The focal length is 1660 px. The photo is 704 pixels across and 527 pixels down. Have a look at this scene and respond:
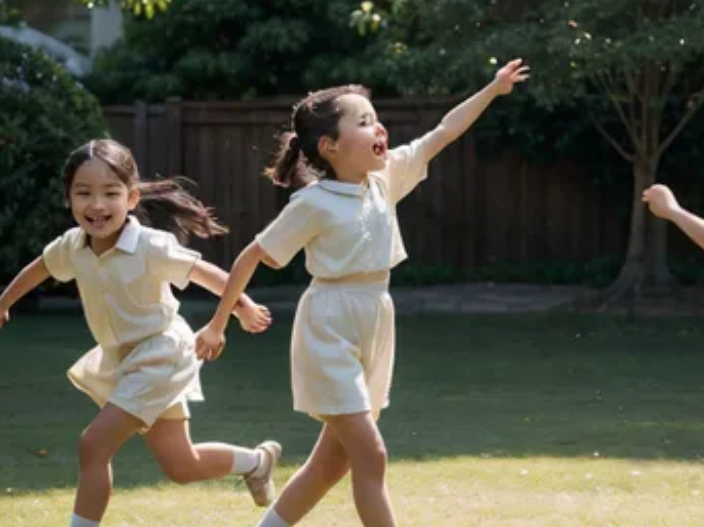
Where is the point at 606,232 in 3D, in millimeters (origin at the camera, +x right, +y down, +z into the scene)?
(2687, -324, 17362)

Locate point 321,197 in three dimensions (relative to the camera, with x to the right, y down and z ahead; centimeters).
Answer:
(-10, -21, 535)

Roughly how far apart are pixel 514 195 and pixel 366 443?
12.5 m

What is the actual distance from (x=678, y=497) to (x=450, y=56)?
8.14 meters

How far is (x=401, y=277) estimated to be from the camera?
1734cm

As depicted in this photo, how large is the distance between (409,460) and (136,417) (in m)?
2.66

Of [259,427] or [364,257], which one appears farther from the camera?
[259,427]

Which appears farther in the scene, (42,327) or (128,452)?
(42,327)

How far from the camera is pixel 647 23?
13988mm

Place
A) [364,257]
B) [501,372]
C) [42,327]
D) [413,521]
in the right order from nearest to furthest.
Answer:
1. [364,257]
2. [413,521]
3. [501,372]
4. [42,327]

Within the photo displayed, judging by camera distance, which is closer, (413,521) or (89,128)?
(413,521)

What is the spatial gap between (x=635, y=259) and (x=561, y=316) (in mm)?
1165

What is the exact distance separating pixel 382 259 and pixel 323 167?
1.29ft

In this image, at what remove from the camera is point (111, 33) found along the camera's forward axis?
2641 centimetres

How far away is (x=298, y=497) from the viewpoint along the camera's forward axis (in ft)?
17.9

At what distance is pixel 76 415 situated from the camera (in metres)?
9.66

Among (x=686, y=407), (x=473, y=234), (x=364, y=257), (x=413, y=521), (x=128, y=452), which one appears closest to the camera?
(x=364, y=257)

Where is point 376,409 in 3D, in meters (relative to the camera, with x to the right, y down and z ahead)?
(0.08, 0.48, 5.42)

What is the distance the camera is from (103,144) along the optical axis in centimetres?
577

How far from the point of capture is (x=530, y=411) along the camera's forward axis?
32.2 ft

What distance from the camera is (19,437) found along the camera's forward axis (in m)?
8.85

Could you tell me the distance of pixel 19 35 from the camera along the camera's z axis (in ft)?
80.8

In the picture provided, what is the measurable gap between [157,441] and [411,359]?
21.6 ft
